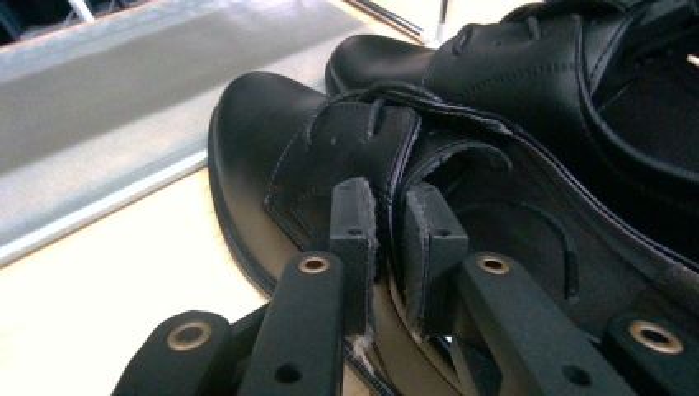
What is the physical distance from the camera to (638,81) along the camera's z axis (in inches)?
5.38

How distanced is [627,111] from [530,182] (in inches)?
2.61

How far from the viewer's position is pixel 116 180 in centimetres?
24.5

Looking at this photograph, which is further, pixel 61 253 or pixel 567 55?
pixel 61 253

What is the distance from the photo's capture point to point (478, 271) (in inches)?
2.81

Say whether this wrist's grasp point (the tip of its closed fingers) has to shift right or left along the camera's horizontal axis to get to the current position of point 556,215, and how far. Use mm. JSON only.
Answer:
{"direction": "right", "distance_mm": 53}

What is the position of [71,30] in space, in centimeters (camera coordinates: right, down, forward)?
(-29.5, -17.8, 37.7)

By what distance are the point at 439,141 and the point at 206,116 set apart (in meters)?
0.223

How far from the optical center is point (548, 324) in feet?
0.189

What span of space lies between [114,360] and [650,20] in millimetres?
255

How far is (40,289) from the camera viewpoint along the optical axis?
199 mm

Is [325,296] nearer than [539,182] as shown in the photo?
Yes

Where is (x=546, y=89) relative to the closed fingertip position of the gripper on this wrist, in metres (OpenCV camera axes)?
(0.056, -0.044, 0.006)

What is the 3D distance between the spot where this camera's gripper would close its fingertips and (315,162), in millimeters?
46

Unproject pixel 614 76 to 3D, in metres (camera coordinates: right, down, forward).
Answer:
(0.099, -0.046, 0.133)

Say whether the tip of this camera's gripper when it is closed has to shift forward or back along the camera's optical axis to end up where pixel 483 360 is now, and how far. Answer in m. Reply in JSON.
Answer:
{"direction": "back", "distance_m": 0.044}

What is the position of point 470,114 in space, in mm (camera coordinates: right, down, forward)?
(40, -28, 117)

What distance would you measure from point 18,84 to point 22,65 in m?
0.034

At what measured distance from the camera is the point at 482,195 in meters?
0.125

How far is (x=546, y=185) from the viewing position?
0.110m

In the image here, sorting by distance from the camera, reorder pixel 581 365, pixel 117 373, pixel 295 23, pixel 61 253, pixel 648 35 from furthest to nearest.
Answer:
pixel 295 23
pixel 61 253
pixel 117 373
pixel 648 35
pixel 581 365

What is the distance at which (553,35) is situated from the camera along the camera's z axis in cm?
12.7

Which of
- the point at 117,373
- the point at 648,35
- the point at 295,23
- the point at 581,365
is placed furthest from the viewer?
the point at 295,23

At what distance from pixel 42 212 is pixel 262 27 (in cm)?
25.4

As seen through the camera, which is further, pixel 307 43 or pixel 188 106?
pixel 307 43

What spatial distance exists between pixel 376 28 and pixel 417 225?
0.319m

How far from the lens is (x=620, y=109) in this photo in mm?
142
